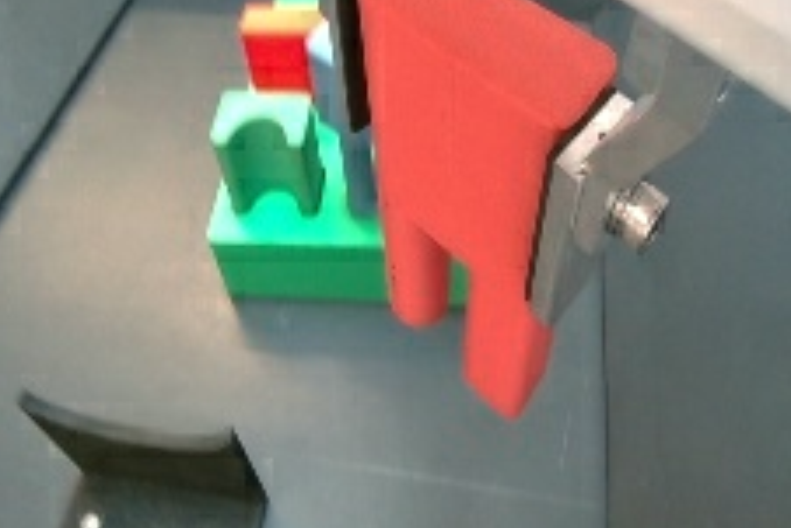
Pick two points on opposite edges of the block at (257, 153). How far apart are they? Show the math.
Real size ≈ 6.4 cm
Edges: (215, 153), (316, 153)
Size in the image = 316 - 215 = 101 px
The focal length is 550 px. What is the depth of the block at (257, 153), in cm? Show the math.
Distance = focal length × real size / size in the image = 550 × 6.4 / 101 = 34.9 cm
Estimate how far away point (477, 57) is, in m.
0.117
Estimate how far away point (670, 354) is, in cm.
33.5
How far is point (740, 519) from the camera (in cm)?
26.8
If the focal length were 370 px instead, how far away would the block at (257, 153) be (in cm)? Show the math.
Distance = focal length × real size / size in the image = 370 × 6.4 / 101 = 23.4 cm
